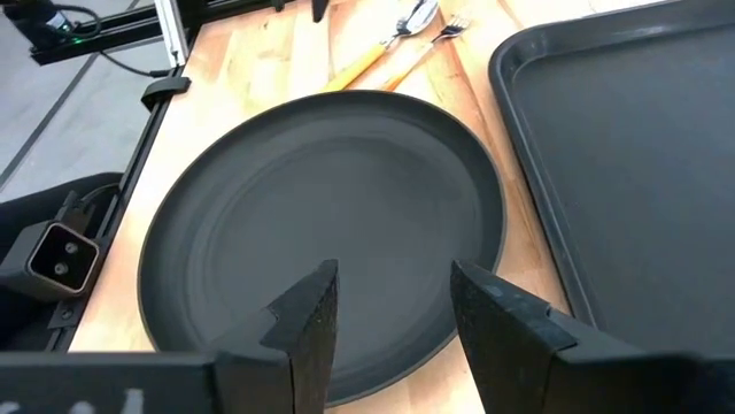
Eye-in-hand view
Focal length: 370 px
Does the fork lie left or right of the jaws? Answer: Right.
Tell me how to nudge the arm so it's aiming right at the tray at <613, 82>. (in cm) Answer: Right by 20.3 cm / up by 4.7 cm.
10 cm forward along the gripper axis — would that still leave it short of the tray at <613, 82>? (Y/N) Answer: Y.
if the hand moves 30 cm straight ahead, does it still fall short of the fork
(Y/N) Answer: Y.
Which way, up or down in the wrist camera picture, should the jaws move so they point straight at the fork? Answer: Up.
